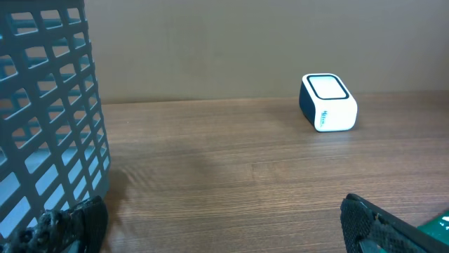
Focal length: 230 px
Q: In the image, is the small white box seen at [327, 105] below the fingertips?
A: No
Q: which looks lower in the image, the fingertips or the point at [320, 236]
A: The point at [320, 236]
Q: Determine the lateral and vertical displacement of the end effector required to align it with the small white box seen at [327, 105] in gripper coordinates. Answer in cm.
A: Right 20.1 cm and down 8.7 cm
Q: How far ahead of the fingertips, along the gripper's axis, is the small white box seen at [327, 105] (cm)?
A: 35.3 cm
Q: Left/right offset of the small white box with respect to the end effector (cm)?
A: Right 20.1 cm
